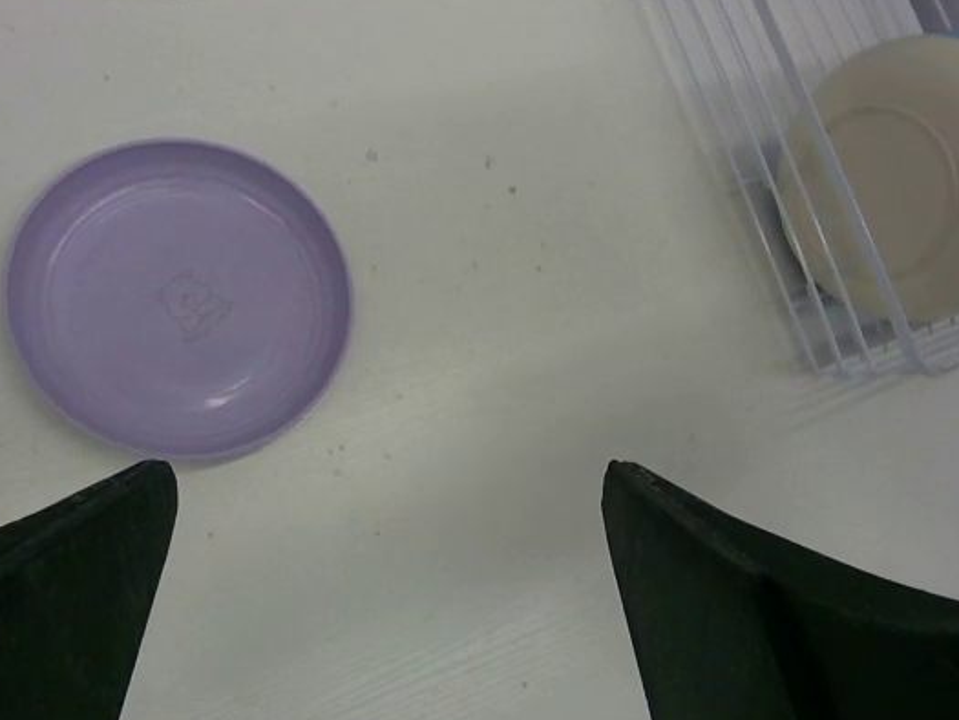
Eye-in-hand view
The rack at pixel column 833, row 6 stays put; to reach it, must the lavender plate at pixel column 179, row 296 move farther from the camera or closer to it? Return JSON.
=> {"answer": "farther"}
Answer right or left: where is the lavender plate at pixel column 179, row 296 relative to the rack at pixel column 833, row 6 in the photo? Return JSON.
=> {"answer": "left"}
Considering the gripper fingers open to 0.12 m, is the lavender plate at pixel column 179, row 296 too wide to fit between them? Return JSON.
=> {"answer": true}
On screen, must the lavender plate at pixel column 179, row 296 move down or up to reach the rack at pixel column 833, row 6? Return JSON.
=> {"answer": "up"}
